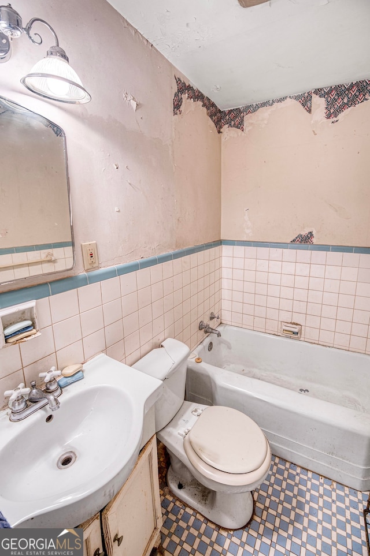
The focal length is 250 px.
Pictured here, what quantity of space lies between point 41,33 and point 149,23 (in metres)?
0.57

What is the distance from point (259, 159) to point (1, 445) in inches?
87.9

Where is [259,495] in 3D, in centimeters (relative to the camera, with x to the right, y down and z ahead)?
(42, 122, 139)

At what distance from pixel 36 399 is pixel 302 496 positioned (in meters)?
1.51

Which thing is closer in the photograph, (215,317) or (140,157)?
(140,157)

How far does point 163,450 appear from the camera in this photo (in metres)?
1.53

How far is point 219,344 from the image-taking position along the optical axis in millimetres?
2262

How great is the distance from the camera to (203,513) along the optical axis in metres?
1.29

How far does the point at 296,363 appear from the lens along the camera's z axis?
2.08 m

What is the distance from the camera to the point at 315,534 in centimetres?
121

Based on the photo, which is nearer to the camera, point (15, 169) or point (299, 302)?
point (15, 169)

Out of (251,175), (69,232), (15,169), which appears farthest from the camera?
(251,175)

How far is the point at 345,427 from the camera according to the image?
1340mm

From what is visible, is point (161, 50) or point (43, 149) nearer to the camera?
point (43, 149)

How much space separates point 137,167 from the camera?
1.25 metres

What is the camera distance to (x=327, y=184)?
1.81 meters

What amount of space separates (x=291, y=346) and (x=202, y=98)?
6.69 ft

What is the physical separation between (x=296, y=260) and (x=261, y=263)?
0.29 metres

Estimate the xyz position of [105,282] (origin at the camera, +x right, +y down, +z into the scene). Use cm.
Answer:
(-36, 2, 112)

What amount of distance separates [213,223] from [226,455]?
5.26ft

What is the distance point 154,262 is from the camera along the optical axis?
1.41 m

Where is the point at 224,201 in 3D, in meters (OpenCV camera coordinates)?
(0.35, -0.69, 2.22)

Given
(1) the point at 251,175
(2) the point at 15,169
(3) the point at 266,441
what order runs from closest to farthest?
(2) the point at 15,169
(3) the point at 266,441
(1) the point at 251,175
